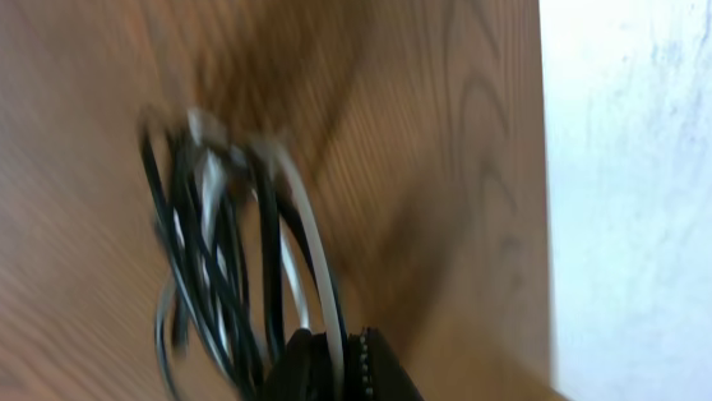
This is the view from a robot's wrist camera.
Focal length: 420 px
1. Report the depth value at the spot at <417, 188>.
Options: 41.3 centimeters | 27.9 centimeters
41.3 centimeters
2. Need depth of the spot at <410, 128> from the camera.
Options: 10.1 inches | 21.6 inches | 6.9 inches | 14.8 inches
14.8 inches
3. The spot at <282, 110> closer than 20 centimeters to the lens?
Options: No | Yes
No
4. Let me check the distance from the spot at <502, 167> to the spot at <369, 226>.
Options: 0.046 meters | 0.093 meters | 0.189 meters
0.189 meters
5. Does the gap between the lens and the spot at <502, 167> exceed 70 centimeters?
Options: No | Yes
No
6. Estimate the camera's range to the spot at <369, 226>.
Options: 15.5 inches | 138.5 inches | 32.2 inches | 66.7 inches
15.5 inches
